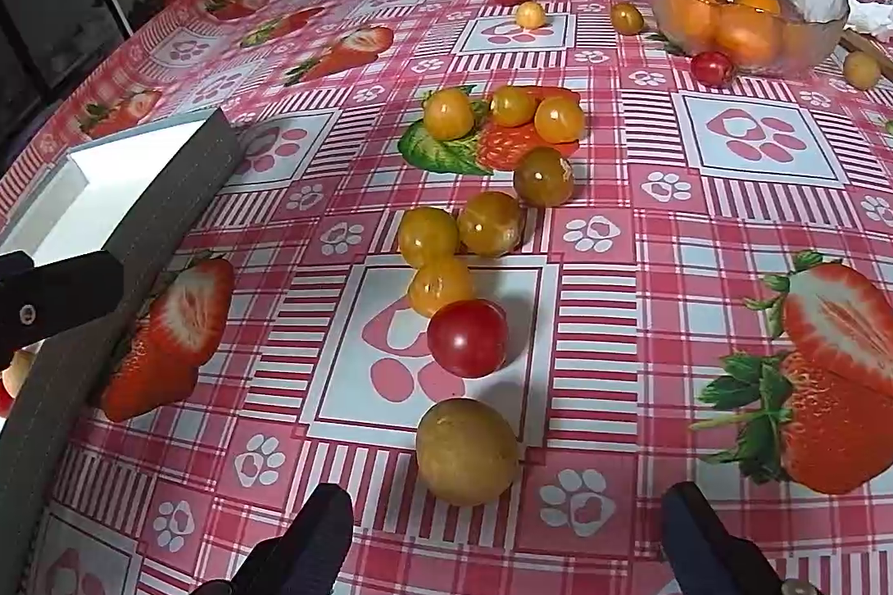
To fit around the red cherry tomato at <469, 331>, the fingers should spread 22 mm.
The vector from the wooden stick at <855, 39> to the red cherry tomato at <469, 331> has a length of 357 mm.
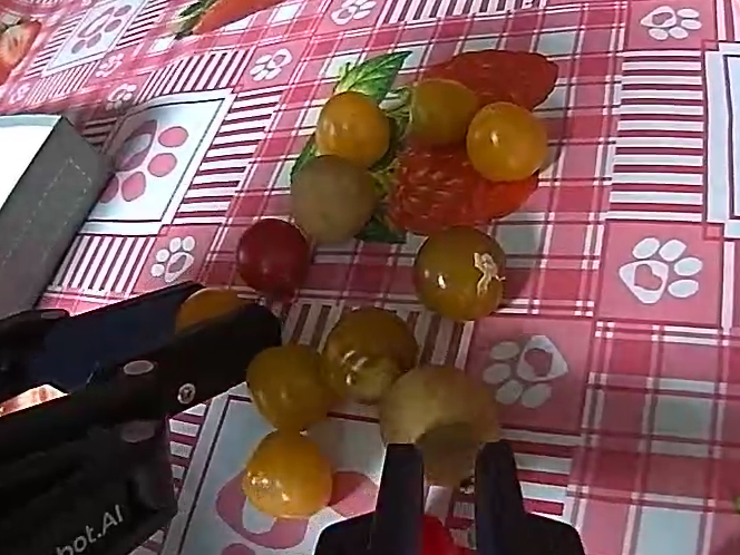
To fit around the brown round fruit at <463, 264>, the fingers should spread 21 mm.
